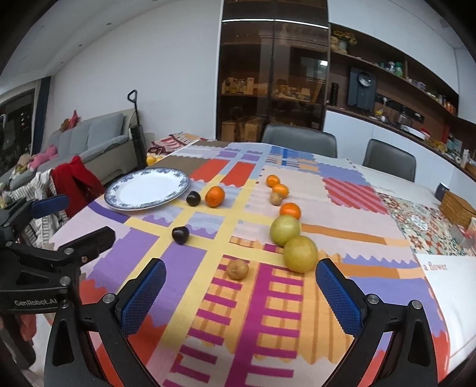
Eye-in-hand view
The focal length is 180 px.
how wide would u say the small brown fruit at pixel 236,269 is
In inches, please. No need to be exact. roughly 1in
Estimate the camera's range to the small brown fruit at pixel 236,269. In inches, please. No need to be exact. roughly 8in
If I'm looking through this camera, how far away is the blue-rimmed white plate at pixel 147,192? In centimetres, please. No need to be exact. roughly 39cm
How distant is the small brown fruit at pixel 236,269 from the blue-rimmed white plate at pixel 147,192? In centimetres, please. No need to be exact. roughly 30cm
